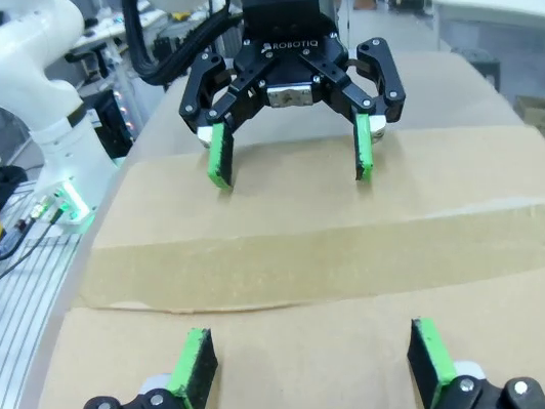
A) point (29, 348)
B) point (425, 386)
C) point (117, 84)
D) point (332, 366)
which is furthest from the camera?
point (117, 84)

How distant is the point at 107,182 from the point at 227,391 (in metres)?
0.613

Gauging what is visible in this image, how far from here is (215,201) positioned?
8.73 inches

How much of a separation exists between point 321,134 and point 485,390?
1.374 ft

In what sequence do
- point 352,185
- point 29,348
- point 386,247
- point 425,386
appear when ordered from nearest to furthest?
point 425,386 → point 386,247 → point 352,185 → point 29,348

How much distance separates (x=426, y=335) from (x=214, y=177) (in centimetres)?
14.9

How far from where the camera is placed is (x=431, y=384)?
0.330 feet

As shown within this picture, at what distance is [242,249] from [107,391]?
9.7 cm

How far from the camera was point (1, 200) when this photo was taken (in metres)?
0.904

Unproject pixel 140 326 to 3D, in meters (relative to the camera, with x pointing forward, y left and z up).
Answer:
(0.161, 0.062, -0.056)

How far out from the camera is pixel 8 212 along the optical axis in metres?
0.736

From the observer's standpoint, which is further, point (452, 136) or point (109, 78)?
point (109, 78)

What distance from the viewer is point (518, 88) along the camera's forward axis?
217.0cm

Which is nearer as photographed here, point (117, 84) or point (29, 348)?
point (29, 348)

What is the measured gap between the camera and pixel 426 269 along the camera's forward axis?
0.530 feet

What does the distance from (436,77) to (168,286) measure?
58.3cm

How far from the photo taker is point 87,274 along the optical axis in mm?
190

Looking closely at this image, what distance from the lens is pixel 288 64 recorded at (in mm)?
253

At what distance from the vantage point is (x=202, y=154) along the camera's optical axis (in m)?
0.289

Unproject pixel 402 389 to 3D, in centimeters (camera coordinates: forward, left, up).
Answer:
(12.2, -4.8, -6.9)

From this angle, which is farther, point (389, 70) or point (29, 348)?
point (29, 348)

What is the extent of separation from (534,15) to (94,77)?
3.945 metres

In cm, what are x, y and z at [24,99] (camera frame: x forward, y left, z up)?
(46.3, 37.9, 16.3)
